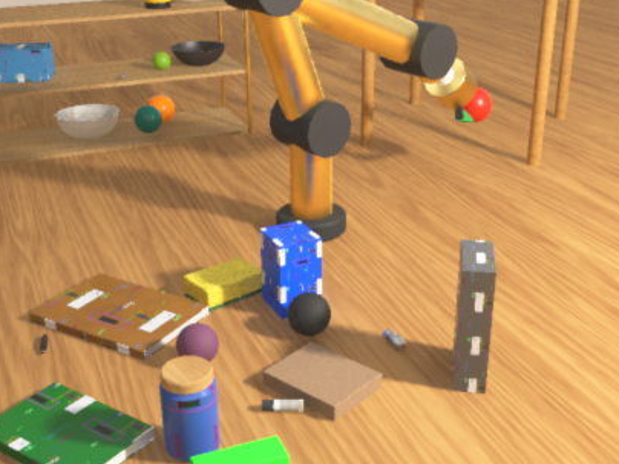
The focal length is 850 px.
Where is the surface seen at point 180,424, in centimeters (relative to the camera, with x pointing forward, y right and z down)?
(91.4, -14.0, 20.9)

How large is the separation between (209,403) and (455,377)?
321 millimetres

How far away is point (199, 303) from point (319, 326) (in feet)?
0.650

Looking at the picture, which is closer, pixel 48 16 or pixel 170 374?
pixel 170 374

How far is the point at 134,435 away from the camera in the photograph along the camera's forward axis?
960 mm

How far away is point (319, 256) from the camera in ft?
4.004

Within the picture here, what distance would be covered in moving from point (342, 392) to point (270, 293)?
272 mm

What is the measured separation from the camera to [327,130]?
1408mm

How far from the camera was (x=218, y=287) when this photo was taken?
4.106 ft

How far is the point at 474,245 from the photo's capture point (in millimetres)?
1055

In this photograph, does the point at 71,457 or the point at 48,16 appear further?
the point at 48,16

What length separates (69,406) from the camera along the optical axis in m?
1.012

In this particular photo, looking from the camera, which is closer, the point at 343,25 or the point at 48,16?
the point at 343,25

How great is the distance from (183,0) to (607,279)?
1160 mm

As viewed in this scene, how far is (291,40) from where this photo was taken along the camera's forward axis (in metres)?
1.323

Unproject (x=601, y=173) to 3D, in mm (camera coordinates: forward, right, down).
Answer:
(1777, 608, -121)

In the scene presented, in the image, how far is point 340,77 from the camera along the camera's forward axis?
2579mm
